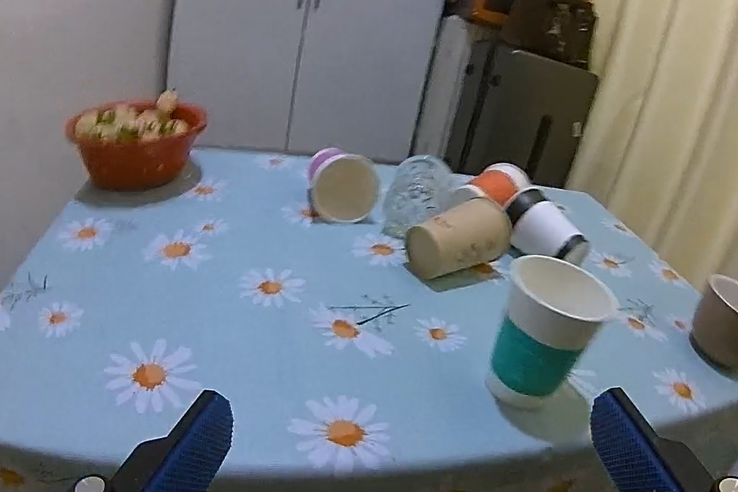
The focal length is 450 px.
If this photo were flipped left-to-right, would the teal-banded paper cup near (548, 333) appear to the left or right of the beige mug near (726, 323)? right
To slide the brown paper cup near (471, 233) toward the beige mug, which way should I push it, left or right, from the camera's view? right
Cutting a taut straight cable from the camera to each object, which object, the brown paper cup near (471, 233) or the teal-banded paper cup near (548, 333), gets the longer cable? the brown paper cup
Of the teal-banded paper cup near (548, 333) and the brown paper cup near (471, 233), is the teal-banded paper cup near (548, 333) the one that isn't nearer the camera? no
